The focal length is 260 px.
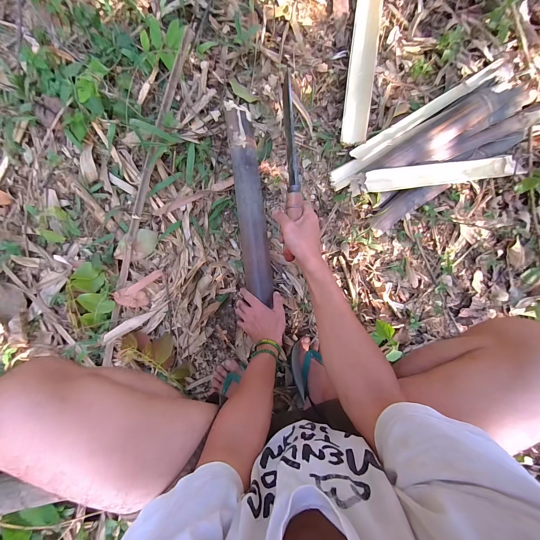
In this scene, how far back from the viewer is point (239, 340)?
70.9 centimetres

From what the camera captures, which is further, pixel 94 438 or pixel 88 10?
pixel 88 10

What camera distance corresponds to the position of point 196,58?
71.5 cm

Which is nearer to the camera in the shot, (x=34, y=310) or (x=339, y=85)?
(x=34, y=310)

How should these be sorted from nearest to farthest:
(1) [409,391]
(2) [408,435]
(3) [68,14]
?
(2) [408,435] < (1) [409,391] < (3) [68,14]

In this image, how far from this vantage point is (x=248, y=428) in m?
0.393

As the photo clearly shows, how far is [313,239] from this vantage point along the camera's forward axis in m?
0.458

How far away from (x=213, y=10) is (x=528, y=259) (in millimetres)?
1157

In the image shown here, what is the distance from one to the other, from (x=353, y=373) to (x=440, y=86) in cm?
90.1

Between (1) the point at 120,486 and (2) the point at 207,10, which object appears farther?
(2) the point at 207,10

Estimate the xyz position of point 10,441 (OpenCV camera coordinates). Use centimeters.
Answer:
(-27.2, 17.9, 27.5)

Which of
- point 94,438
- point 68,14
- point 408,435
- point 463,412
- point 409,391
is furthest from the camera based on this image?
point 68,14

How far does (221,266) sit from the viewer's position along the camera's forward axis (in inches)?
27.54

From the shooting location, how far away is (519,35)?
2.608 feet

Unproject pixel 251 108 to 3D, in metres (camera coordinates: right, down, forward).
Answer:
(-0.052, -0.453, 0.736)

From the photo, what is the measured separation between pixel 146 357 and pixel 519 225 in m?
1.100

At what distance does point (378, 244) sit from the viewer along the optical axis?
29.25 inches

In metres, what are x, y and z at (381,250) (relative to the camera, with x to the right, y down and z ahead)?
(0.318, -0.057, 0.750)

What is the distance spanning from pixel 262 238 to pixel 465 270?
2.011 ft

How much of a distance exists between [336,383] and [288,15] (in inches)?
37.31

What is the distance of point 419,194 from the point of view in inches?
29.36

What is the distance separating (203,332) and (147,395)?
31.2 centimetres

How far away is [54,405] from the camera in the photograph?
0.297 metres
